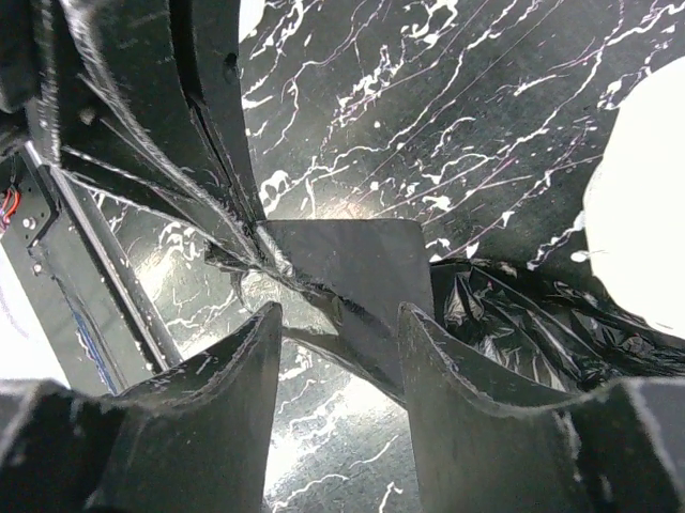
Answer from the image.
the trash bag near <564, 337> distance along gripper axis = 5.6 centimetres
the trash bag near <564, 337> side relative to gripper (left/right) = right
